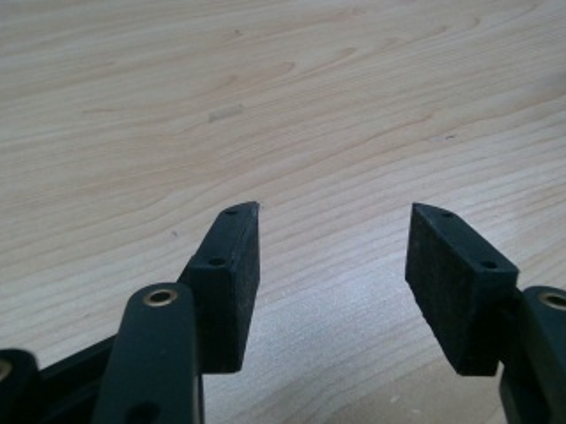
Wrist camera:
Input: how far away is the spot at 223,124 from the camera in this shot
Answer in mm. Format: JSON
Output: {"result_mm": 226}
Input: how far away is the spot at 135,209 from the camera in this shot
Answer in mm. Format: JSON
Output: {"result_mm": 186}
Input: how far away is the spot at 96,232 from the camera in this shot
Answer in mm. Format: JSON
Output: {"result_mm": 178}
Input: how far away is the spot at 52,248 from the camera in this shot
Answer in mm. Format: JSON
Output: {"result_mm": 173}
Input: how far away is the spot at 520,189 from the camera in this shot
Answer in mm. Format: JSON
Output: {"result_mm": 181}
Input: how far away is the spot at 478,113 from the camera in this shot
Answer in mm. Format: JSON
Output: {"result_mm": 222}
